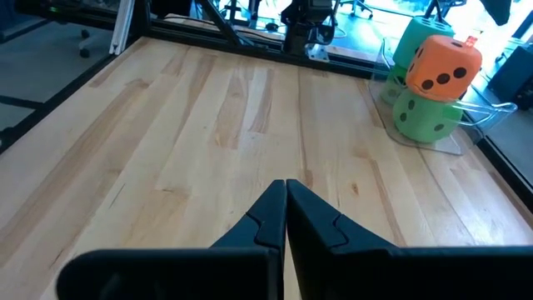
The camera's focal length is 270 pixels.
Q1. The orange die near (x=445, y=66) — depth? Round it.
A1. 41 centimetres

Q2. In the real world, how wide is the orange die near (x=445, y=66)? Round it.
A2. 9 centimetres

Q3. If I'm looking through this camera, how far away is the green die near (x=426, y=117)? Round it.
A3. 46 centimetres

